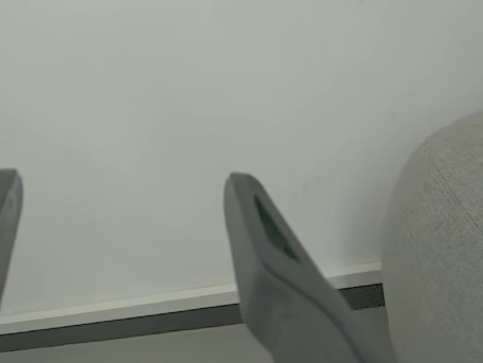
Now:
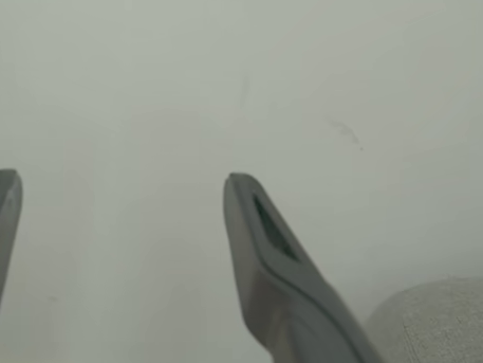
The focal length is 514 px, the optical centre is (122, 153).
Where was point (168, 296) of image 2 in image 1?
[195, 202]
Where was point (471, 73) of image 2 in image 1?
out of view
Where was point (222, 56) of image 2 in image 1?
out of view
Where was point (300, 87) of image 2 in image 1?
out of view
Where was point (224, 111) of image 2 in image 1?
out of view
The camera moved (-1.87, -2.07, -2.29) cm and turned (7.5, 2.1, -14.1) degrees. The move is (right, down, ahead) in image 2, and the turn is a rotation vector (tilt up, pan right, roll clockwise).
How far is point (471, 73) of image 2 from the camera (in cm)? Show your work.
Match in image 1: out of view, so can't triangulate
Depth ~ 50.6 cm
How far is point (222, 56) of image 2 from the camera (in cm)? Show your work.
Match in image 1: out of view, so can't triangulate
Depth ~ 55.2 cm
